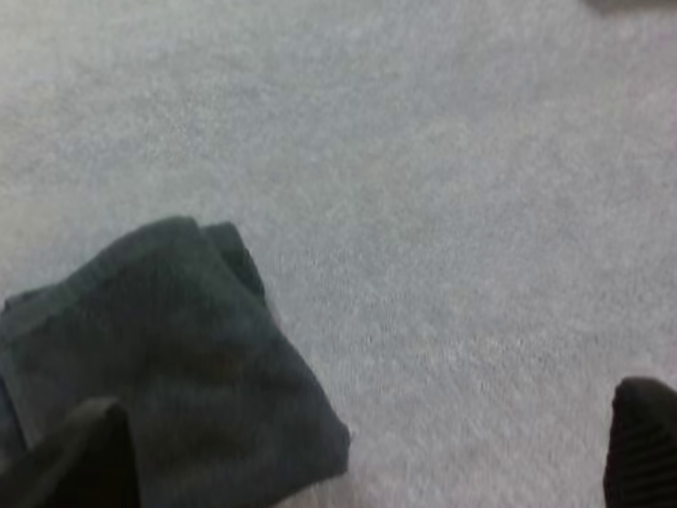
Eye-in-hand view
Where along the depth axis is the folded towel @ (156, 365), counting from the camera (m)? 0.407
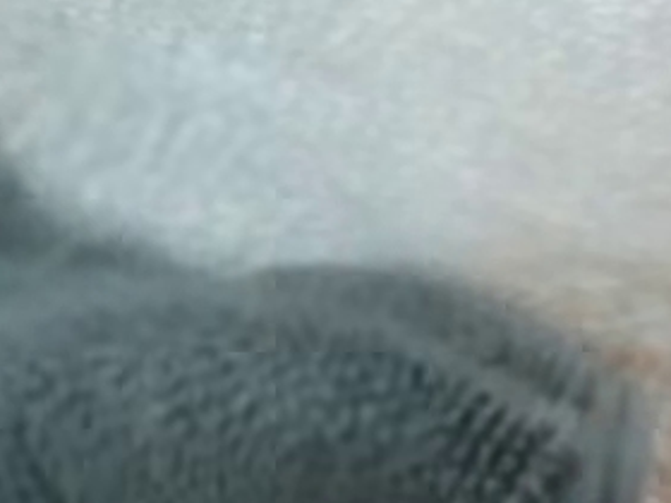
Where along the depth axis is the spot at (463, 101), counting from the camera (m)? 0.393
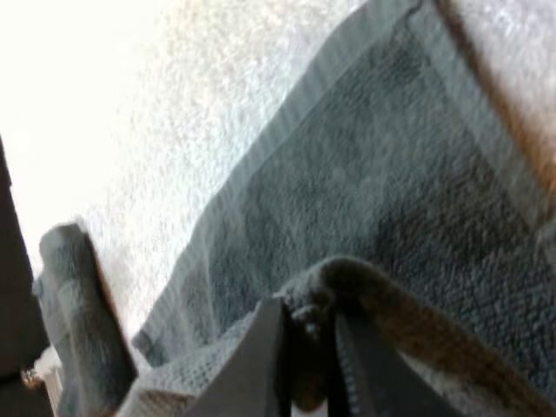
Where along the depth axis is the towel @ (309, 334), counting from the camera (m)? 0.104
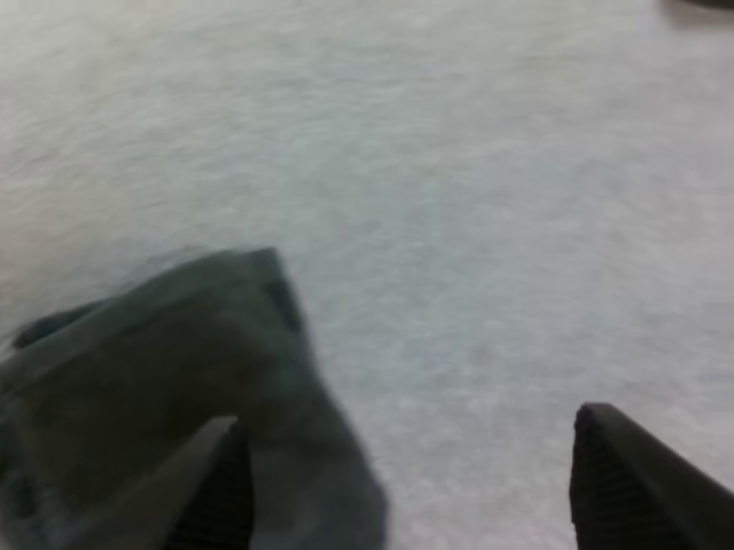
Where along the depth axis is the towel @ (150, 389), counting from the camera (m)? 0.312
